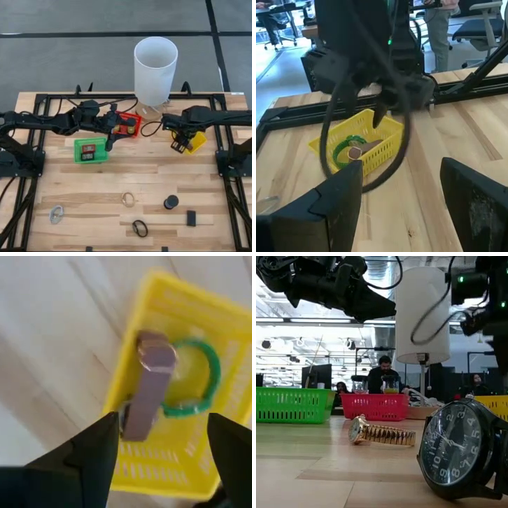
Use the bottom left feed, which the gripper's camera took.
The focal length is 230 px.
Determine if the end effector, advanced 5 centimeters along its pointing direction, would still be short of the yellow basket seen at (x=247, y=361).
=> yep
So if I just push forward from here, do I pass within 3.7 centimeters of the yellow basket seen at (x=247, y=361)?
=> nope
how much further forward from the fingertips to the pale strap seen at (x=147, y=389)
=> 0.062 meters.
